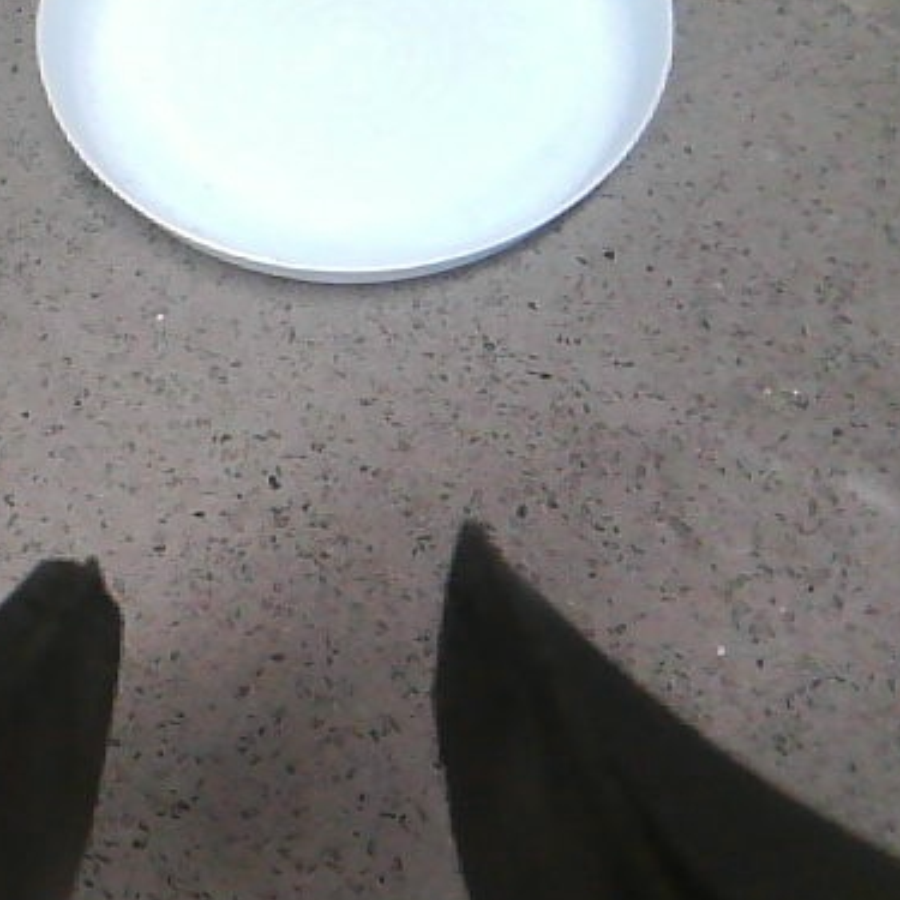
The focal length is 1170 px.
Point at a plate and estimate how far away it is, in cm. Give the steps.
Pixel: (349, 68)
Edges: (42, 67), (668, 67)
Size in pixels = 668 - 42 = 626 px
Actual size ≈ 17.8 cm
Depth = focal length × actual size / size in pixels = 1170 × 17.8 / 626 = 33.3 cm
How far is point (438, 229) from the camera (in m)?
0.32
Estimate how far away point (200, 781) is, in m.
0.26
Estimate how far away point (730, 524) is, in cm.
28.6
